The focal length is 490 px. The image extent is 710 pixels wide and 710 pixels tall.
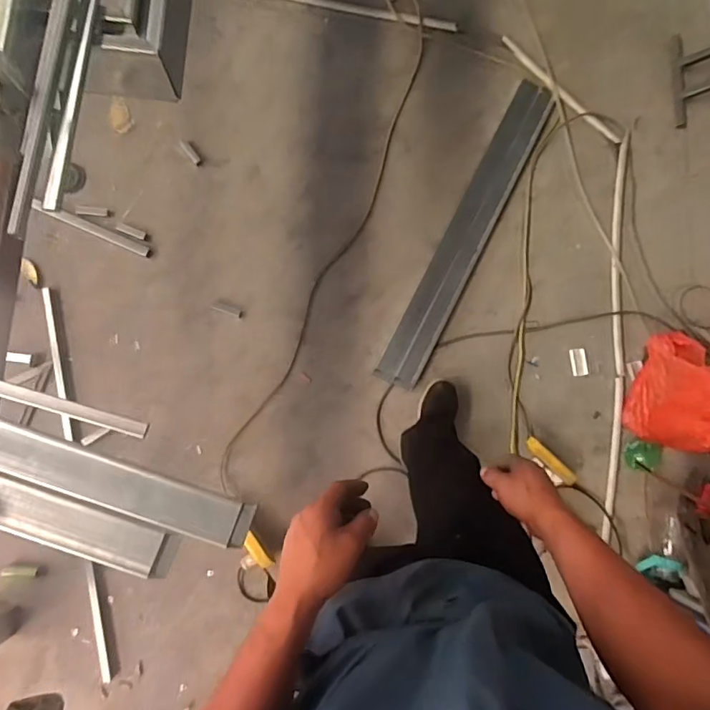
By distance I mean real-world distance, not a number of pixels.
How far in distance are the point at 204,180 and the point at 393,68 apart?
683mm

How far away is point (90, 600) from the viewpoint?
1.304 metres

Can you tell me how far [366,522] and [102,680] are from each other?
1246mm

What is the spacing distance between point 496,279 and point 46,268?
1294 millimetres

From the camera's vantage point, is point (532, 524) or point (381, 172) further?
point (381, 172)

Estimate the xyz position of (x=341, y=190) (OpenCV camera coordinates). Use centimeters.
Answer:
(-4.2, -49.0, 146.7)

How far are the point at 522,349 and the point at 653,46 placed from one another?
1089 millimetres

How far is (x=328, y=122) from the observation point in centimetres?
150.0

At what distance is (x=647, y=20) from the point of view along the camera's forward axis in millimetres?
1610

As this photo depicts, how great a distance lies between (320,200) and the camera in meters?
1.462

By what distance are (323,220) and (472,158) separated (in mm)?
497

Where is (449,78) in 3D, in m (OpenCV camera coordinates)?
(0.299, -0.871, 1.550)

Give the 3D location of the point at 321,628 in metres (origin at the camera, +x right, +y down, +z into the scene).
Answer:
(-0.036, 0.299, 0.539)

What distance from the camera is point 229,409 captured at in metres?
1.388

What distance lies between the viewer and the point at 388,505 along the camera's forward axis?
1.371 metres

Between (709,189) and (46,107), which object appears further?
(709,189)

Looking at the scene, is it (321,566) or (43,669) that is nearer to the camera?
(321,566)

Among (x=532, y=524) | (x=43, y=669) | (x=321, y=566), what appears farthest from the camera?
(x=43, y=669)

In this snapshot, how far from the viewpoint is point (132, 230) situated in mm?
1430

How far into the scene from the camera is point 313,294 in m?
1.417

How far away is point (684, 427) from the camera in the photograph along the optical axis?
143.8cm

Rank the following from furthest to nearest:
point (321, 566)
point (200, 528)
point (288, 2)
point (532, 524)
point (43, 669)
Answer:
point (288, 2) > point (43, 669) > point (200, 528) > point (532, 524) > point (321, 566)

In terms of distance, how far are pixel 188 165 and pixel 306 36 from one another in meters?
0.556
